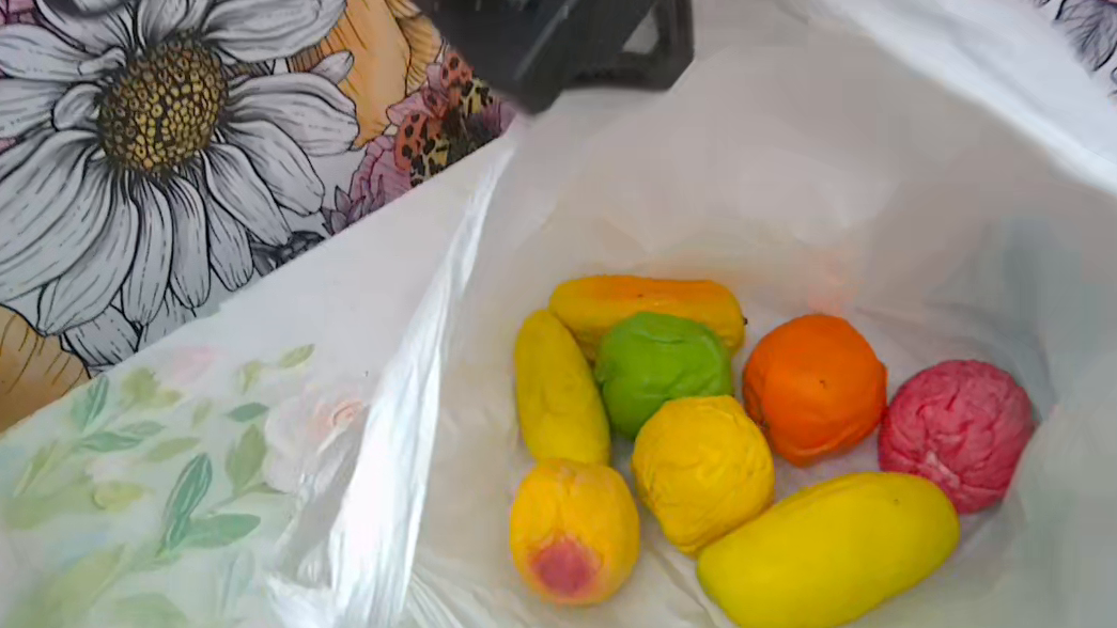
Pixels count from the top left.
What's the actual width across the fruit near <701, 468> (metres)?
0.066 m

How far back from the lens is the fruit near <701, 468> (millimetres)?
340 mm

